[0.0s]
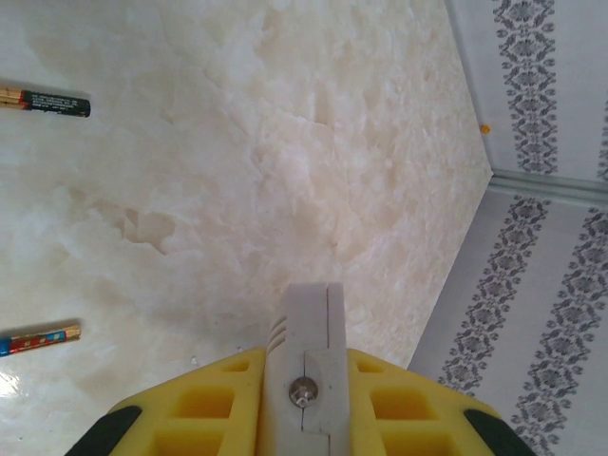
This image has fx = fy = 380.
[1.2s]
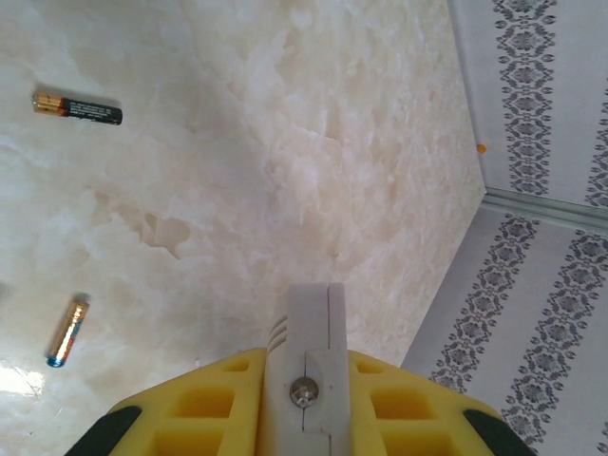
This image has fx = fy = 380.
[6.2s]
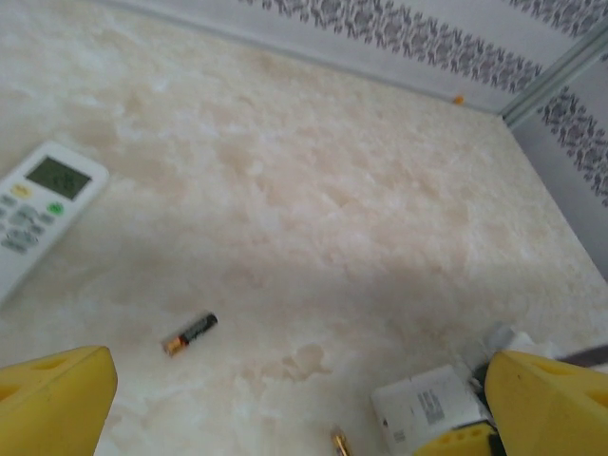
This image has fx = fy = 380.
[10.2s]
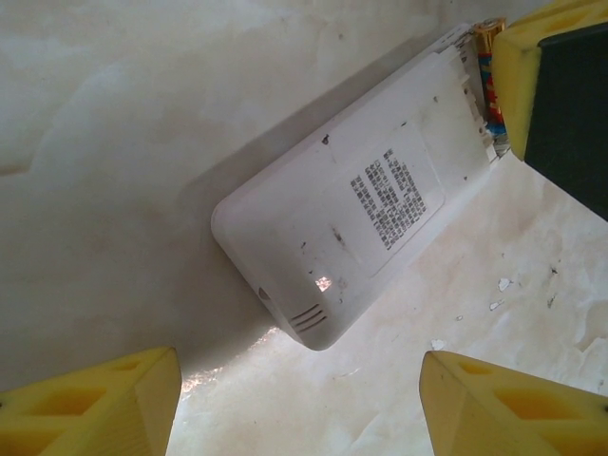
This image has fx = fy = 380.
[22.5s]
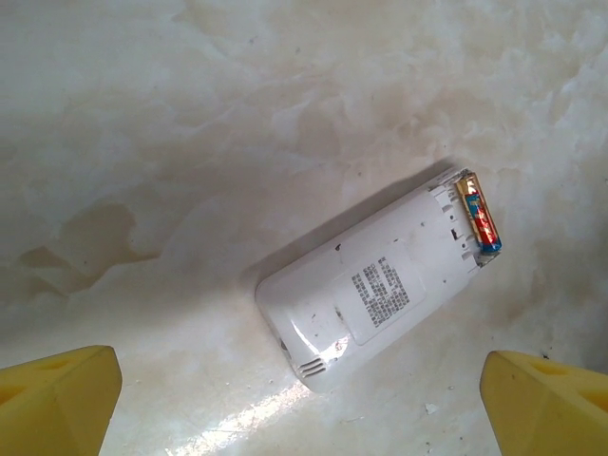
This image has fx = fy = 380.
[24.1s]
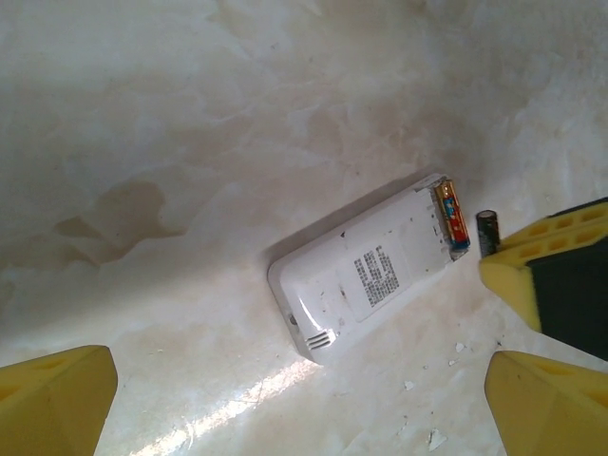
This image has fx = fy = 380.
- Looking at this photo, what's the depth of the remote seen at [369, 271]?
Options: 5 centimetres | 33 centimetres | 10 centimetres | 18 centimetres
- 18 centimetres
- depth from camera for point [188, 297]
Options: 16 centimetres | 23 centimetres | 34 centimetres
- 16 centimetres
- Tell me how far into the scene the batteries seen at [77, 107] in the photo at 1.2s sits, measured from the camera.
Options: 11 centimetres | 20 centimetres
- 20 centimetres
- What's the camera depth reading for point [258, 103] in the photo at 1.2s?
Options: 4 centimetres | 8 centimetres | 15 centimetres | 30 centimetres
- 30 centimetres
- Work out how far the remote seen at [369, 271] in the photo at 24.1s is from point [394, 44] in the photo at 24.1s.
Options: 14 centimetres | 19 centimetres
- 14 centimetres
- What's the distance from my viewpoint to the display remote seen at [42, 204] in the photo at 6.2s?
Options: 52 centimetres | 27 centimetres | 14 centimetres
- 27 centimetres
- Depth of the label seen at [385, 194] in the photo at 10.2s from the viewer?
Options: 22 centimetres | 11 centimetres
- 11 centimetres
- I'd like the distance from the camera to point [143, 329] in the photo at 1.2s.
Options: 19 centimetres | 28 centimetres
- 28 centimetres
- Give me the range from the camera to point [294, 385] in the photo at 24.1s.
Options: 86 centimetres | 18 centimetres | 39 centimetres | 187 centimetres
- 18 centimetres
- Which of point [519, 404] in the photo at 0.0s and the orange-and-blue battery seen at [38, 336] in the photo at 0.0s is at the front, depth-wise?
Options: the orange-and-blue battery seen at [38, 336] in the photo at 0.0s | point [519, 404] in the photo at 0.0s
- the orange-and-blue battery seen at [38, 336] in the photo at 0.0s
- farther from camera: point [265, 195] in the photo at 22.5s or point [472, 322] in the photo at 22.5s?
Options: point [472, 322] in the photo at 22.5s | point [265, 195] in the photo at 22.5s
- point [472, 322] in the photo at 22.5s
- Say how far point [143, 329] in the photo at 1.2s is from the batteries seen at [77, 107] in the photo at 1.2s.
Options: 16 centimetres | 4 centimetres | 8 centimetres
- 16 centimetres
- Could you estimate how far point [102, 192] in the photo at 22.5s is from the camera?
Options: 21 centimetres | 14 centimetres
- 14 centimetres
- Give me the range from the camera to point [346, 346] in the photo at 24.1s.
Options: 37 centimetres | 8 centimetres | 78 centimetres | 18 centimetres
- 18 centimetres
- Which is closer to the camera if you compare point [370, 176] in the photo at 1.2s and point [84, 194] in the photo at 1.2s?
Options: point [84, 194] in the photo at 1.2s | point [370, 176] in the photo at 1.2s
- point [84, 194] in the photo at 1.2s
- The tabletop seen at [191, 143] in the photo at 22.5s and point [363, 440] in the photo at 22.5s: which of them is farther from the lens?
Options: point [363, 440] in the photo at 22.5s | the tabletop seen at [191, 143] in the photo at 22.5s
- point [363, 440] in the photo at 22.5s
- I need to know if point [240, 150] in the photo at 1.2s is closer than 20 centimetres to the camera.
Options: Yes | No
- No
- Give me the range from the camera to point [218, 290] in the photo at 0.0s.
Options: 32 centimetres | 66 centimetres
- 32 centimetres
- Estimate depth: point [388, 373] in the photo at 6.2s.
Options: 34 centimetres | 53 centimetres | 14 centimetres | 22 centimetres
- 34 centimetres
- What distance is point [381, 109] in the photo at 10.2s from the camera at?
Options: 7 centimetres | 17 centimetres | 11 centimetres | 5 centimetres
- 11 centimetres
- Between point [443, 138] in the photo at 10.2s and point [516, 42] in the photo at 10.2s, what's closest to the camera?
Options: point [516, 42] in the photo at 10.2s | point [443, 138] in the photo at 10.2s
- point [516, 42] in the photo at 10.2s
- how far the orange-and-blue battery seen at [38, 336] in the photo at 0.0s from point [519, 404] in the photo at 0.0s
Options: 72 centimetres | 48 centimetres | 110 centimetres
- 72 centimetres
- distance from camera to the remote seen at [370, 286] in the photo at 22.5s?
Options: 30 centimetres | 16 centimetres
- 16 centimetres
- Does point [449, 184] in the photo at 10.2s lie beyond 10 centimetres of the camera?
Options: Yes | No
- Yes
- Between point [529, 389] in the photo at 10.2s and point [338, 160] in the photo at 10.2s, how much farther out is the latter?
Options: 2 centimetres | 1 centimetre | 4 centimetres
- 4 centimetres
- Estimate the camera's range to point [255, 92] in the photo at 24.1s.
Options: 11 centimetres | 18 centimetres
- 18 centimetres
